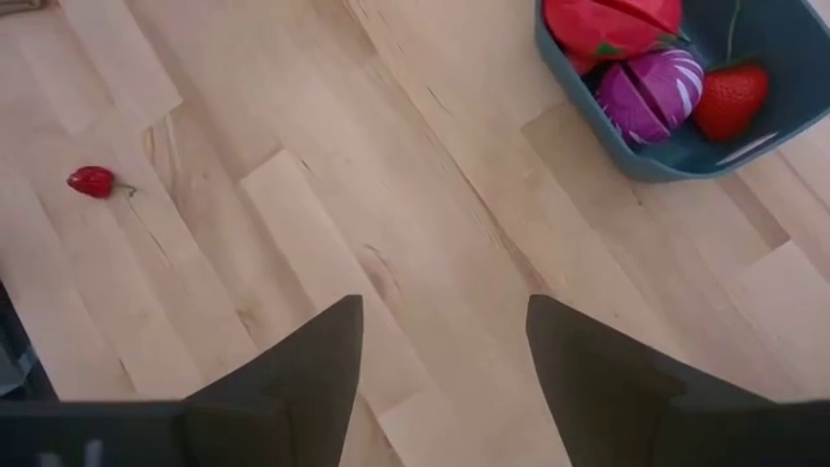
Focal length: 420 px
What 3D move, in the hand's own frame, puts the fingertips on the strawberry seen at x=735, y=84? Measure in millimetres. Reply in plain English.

It's 166mm right, 53mm up and 147mm forward.

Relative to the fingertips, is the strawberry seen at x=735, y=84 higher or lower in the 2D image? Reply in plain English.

In the 2D image, the strawberry seen at x=735, y=84 appears higher than the fingertips.

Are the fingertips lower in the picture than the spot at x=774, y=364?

No.

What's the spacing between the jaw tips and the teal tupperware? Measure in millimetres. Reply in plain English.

247mm from the fingertips.

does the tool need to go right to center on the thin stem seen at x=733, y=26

Yes.

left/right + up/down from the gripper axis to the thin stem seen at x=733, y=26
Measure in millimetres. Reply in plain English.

Move the gripper 173mm right and 84mm up.

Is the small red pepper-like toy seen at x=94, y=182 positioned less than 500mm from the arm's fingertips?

Yes.

